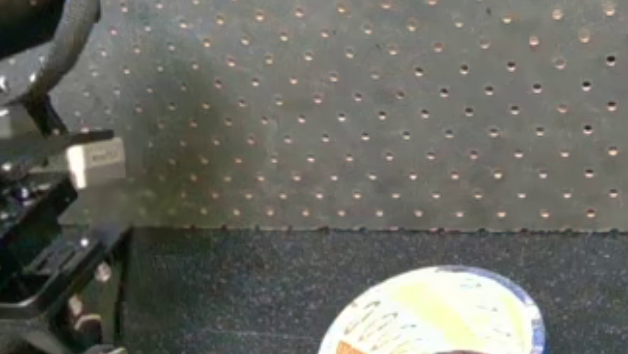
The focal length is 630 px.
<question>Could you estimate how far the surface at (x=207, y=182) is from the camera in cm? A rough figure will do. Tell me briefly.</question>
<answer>In camera coordinates, the surface at (x=207, y=182) has a depth of 45 cm.</answer>
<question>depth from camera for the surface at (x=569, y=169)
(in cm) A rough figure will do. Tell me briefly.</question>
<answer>The depth of the surface at (x=569, y=169) is 34 cm.</answer>
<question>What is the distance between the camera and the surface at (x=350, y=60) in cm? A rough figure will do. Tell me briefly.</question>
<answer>Relative to the camera, the surface at (x=350, y=60) sits at a depth of 36 cm.</answer>
